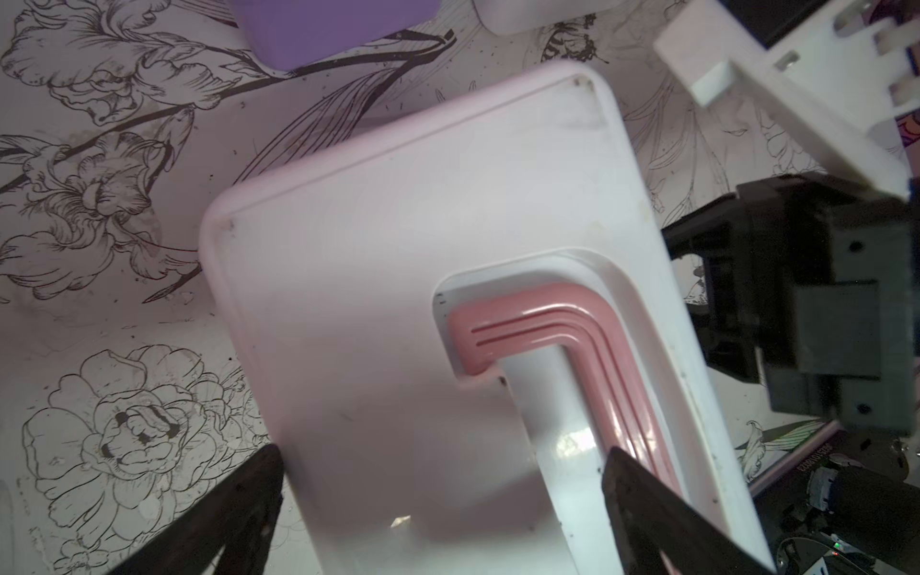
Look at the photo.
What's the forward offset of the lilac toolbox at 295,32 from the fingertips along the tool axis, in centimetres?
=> About 17.4 centimetres
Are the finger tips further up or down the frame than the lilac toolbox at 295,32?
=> Down
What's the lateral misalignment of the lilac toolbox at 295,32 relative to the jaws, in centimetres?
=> 9.1 centimetres to the left
